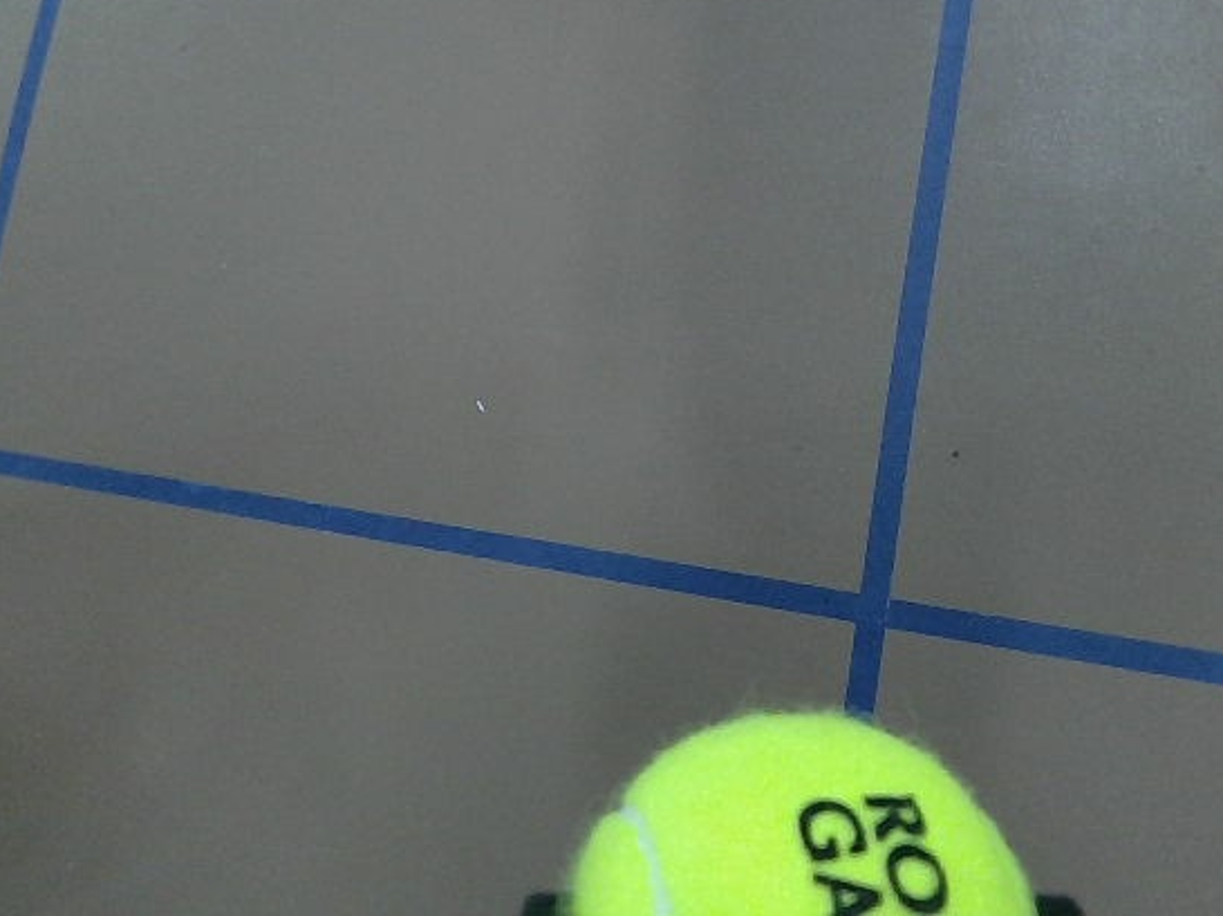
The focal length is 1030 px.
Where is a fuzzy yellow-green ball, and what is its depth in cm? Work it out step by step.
Pixel: (771, 814)
Opposite edges: (610, 814), (984, 814)
Apparent size = 984 − 610 = 374 px
Physical size ≈ 4.9 cm
Distance from the camera = focal length × physical size / apparent size = 1030 × 4.9 / 374 = 13.5 cm
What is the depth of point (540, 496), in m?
0.38
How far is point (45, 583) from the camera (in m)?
0.42
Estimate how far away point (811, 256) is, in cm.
37.9
